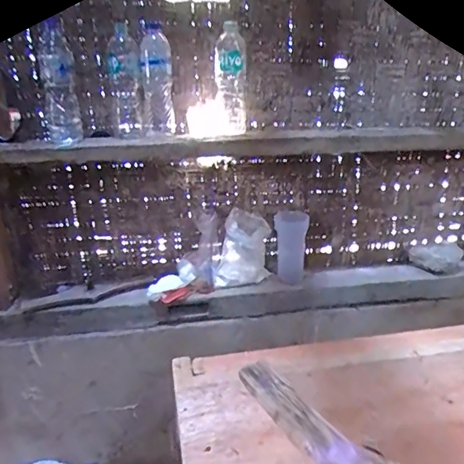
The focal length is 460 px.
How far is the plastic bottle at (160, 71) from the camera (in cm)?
96.8
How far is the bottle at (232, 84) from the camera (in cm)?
100.1
